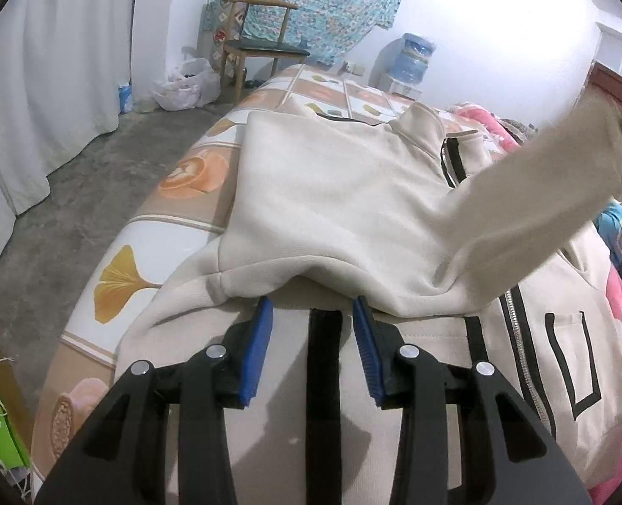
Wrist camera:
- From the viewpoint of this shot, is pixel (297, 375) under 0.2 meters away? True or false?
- True.
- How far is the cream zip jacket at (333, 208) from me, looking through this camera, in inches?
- Around 7 inches.
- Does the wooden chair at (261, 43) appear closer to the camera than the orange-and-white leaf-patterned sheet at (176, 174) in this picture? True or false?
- False.
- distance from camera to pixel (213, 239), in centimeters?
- Around 15 centimeters.
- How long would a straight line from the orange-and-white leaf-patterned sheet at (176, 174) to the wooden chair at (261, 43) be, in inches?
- Around 57 inches.
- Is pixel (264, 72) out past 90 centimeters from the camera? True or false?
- True.
